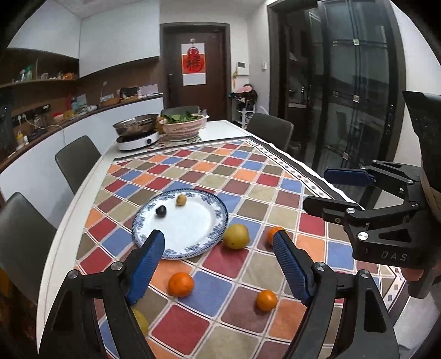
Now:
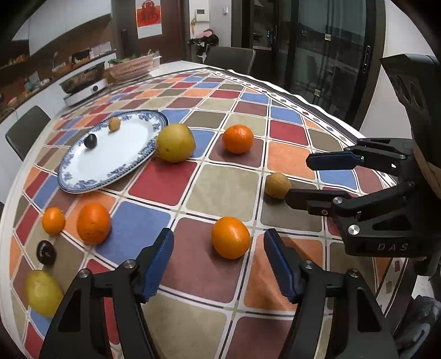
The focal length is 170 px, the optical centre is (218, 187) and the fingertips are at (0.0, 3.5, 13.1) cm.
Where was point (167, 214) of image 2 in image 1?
[229, 283]
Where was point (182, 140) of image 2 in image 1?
[243, 238]
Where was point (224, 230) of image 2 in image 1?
[264, 295]
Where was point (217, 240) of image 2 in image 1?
[260, 302]
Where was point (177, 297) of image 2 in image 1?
[231, 328]
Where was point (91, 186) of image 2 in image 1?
[173, 256]
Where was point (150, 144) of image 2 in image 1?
[215, 230]
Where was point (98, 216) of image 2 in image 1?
[189, 282]
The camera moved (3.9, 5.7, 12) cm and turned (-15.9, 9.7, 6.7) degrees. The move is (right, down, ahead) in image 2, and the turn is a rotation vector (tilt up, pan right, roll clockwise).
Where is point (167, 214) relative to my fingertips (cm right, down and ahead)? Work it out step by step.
In image 1: (229, 283)
Lens distortion: too large to triangulate
Depth ≈ 16.2 cm
Right of the camera ≈ -5.1 cm
Down from the camera ≈ 2.6 cm
Offset = (right, down, depth) - fingertips = (-5.1, 2.6, 16.2) - (0.0, 3.5, 13.1) = (-5.1, -0.9, 3.1) cm
Would closing now pinch that exact spot? no
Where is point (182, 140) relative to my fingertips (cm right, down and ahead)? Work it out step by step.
In image 1: (243, 238)
Lens distortion: too large to triangulate
Depth ≈ 18.4 cm
Right of the camera ≈ -4.1 cm
Down from the camera ≈ -5.3 cm
Offset = (right, down, depth) - fingertips = (-4.1, -5.3, 18.4) - (0.0, 3.5, 13.1) = (-4.1, -8.8, 5.3) cm
Would closing now pinch that exact spot? no
